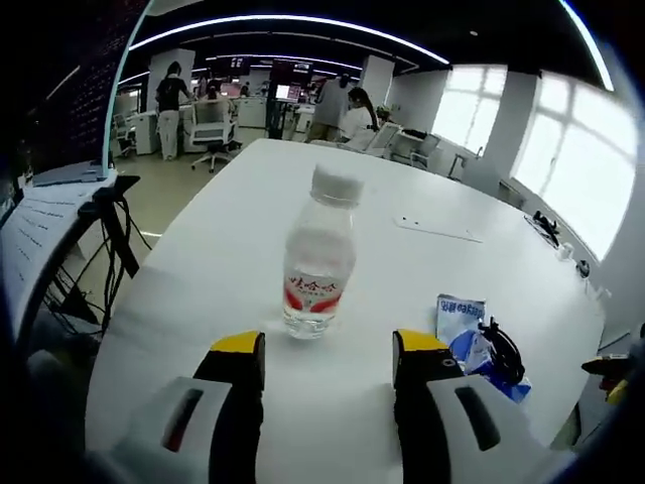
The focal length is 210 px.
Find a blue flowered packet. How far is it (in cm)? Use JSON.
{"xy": [458, 315], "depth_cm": 26.1}
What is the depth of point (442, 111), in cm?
345.0
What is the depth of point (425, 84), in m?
3.888
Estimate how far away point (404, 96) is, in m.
4.858
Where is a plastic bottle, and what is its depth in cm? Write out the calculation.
Position in the image: (320, 252)
Edge pixels: (286, 243), (352, 268)
Size in the image = √((352 − 286)² + (268 − 243)²) = 71 px
Actual size ≈ 5.0 cm
Distance from the camera = focal length × actual size / size in the image = 210 × 5.0 / 71 = 14.8 cm
